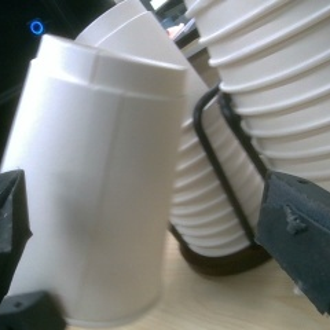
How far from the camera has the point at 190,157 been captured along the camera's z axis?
217 mm

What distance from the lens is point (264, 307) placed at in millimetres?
207

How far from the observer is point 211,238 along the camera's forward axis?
9.69 inches

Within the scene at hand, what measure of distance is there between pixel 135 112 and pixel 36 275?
74mm

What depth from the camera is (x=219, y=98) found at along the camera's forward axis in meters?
0.194

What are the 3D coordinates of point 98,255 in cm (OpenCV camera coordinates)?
(-2.4, 3.3, 10.7)

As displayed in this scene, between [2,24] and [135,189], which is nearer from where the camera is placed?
[135,189]

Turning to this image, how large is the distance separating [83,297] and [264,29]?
5.52 inches

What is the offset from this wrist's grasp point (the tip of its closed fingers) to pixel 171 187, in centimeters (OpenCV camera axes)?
(1.2, 0.3, 1.1)

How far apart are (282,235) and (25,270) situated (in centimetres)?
9.2

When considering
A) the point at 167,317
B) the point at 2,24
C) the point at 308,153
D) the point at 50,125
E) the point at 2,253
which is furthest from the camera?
the point at 2,24

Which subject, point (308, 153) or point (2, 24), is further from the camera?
point (2, 24)

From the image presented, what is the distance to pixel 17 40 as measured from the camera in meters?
1.315

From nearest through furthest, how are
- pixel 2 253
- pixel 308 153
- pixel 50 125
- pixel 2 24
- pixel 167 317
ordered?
pixel 2 253
pixel 50 125
pixel 308 153
pixel 167 317
pixel 2 24

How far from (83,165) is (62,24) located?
5.076ft

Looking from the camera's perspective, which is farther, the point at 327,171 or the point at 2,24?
the point at 2,24

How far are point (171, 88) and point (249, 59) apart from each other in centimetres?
6.9

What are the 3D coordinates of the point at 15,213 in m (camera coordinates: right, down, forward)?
(-0.039, 0.013, 0.074)

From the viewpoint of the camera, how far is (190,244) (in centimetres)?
26.4

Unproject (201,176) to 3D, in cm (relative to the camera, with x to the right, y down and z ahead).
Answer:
(2.5, 0.8, 22.1)

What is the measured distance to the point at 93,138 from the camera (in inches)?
3.80

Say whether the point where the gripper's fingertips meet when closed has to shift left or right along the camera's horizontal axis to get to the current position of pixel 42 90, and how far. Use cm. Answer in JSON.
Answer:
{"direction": "left", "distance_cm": 3.3}

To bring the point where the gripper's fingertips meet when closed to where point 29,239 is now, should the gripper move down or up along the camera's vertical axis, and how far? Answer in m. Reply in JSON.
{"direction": "down", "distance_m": 0.022}

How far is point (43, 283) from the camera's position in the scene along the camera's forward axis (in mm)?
111

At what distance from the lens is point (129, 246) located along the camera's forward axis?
11.3 centimetres

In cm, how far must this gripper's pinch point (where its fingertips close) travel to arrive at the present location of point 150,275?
4.3

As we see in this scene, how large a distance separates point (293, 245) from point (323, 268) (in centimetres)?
1.0
